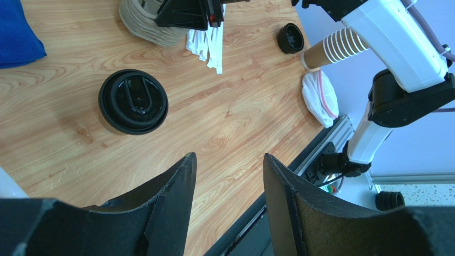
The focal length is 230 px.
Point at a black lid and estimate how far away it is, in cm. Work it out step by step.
Location: (133, 98)
Edges: (117, 129), (149, 75)
Size in pixels = sqrt((149 - 117)**2 + (129 - 75)**2) = 63 px
Actual size ~ 8.2 cm
Distance from the camera = focal length * actual size / size in pixels = 230 * 8.2 / 63 = 29.9 cm
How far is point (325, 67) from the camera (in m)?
0.885
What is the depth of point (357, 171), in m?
0.613
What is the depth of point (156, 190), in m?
0.085
